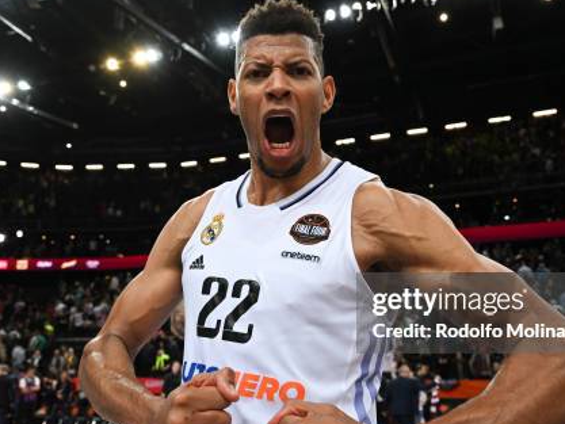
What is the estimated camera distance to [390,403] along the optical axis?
1016cm

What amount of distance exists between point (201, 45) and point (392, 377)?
10328mm

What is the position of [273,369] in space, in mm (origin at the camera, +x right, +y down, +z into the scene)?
(-27, 451, 1740)

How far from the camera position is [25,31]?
16502mm

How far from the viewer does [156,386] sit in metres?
14.2

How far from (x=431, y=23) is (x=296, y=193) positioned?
17.8 metres

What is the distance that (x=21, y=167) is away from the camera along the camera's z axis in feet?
95.2

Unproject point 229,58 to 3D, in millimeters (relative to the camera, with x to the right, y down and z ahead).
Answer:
(-1516, -4384, 17517)

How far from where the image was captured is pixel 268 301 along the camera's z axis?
1800 mm

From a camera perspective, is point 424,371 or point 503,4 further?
point 503,4

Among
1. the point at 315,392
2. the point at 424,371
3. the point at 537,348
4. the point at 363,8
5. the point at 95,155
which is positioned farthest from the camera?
the point at 95,155

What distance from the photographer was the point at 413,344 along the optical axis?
1946 millimetres

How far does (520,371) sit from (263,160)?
108 centimetres

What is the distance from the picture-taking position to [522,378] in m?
1.39

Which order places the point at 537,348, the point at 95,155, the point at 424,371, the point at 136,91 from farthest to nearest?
the point at 95,155 > the point at 136,91 > the point at 424,371 > the point at 537,348

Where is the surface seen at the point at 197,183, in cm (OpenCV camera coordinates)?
(-383, -127, 2733)

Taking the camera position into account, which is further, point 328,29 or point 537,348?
point 328,29

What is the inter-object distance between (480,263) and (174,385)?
366 inches

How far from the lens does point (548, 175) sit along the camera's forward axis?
20609mm

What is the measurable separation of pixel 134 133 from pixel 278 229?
27812 millimetres

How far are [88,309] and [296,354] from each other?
21301 millimetres

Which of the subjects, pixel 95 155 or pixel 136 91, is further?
pixel 95 155

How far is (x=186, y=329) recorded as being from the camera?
78.8 inches
